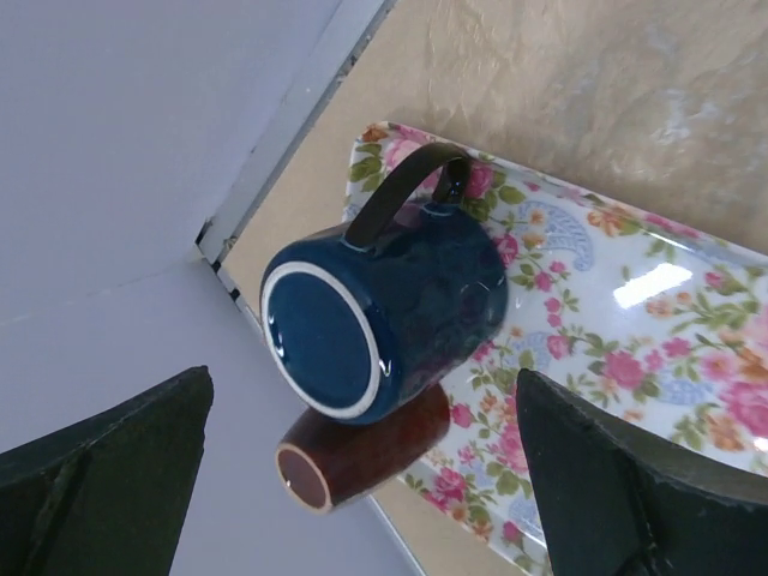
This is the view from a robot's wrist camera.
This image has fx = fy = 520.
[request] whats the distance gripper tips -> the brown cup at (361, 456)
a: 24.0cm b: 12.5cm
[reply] b
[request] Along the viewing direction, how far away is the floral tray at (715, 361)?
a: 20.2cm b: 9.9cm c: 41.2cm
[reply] a
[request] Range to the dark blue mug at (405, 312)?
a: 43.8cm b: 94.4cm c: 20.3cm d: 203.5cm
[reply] c
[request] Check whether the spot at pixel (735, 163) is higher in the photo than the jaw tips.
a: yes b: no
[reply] a
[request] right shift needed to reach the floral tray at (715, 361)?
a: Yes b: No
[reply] a
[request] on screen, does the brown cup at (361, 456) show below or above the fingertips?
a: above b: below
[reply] b
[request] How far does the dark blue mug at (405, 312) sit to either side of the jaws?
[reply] 1.3cm to the right
